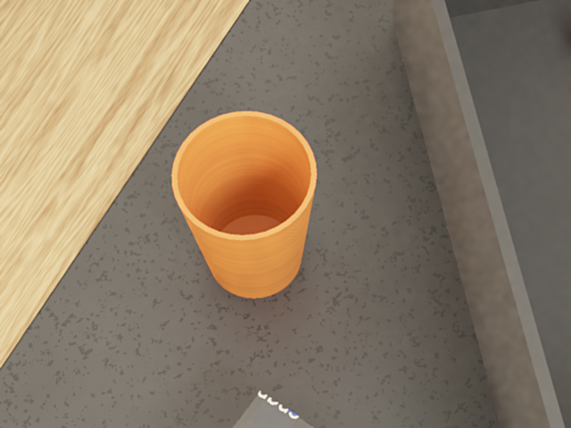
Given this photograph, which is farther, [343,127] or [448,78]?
[343,127]

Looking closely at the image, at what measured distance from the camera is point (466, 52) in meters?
1.27

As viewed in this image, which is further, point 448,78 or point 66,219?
point 66,219

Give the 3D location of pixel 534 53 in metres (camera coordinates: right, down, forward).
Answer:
(0.162, -0.104, 1.269)

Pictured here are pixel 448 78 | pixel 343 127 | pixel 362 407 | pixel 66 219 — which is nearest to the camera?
pixel 448 78

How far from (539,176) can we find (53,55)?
1.24 metres

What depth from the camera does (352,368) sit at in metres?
1.18

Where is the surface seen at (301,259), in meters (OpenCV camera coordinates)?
(0.010, 0.028, 1.206)

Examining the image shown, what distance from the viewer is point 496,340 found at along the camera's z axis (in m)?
1.11

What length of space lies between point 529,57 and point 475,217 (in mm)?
209

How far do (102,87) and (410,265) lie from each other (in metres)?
1.19

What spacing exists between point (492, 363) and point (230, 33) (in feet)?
0.98

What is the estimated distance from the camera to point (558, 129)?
1.24 m

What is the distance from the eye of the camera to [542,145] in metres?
1.24

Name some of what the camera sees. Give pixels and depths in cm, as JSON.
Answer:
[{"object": "cup", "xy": [246, 197], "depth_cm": 120.8}]

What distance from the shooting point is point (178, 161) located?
1124 millimetres

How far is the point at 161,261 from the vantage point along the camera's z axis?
1.22 m

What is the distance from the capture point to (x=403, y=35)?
1.25 metres
